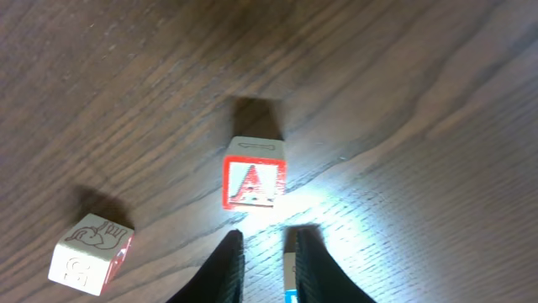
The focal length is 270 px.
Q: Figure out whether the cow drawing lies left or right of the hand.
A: left
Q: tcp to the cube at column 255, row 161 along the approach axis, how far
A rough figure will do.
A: 4 cm
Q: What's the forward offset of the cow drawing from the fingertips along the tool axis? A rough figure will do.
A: 5 cm
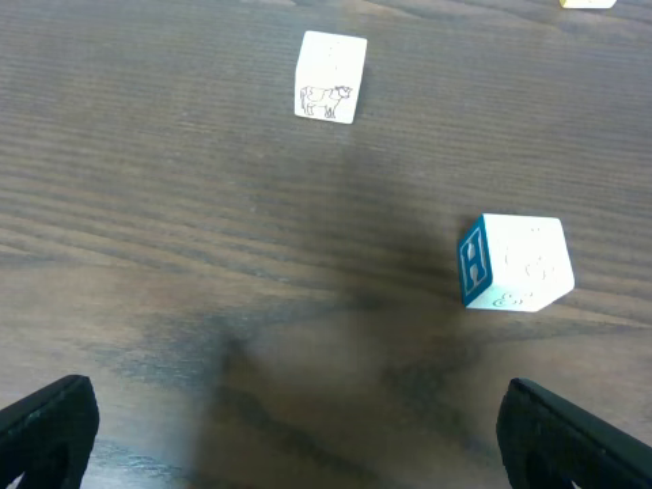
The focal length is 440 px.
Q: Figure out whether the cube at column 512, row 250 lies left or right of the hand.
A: right
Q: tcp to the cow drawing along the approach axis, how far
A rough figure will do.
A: 15 cm
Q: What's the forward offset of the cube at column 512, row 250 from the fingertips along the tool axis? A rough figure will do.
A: 8 cm
